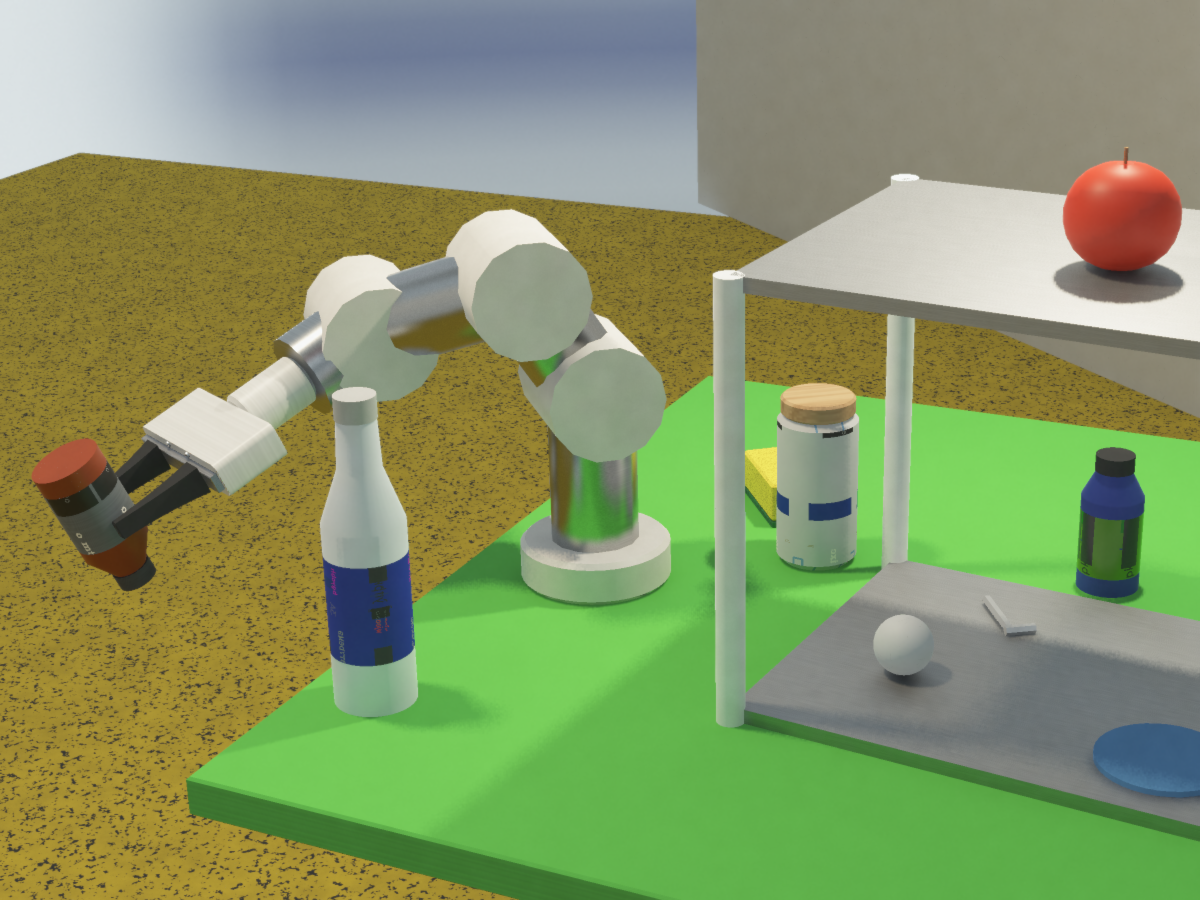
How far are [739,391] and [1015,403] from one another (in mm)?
3452

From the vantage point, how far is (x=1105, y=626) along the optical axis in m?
1.546

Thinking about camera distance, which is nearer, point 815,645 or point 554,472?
point 815,645

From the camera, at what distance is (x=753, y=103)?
6023 millimetres

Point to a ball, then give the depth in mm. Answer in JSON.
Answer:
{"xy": [903, 644], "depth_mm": 1458}

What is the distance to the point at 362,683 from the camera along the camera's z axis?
4.786ft

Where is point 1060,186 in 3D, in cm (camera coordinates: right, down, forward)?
(107.5, -61.5, 485.8)

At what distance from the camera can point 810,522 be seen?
1656 millimetres

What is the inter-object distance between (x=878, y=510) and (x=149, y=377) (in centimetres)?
350.5

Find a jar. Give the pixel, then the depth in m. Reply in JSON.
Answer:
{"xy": [817, 476], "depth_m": 1.641}

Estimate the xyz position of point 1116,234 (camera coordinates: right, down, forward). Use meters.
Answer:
(0.318, -0.133, 1.282)

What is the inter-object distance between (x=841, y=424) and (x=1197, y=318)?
44.4 centimetres

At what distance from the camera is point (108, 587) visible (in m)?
3.904

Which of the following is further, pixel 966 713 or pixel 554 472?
pixel 554 472

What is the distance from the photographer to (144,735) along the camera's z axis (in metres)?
3.367

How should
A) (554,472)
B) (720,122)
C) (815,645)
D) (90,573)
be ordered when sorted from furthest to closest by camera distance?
(720,122), (90,573), (554,472), (815,645)

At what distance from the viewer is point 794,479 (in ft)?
5.413

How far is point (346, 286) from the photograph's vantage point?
1.610 meters

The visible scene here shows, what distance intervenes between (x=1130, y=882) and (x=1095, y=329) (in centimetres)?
33.3
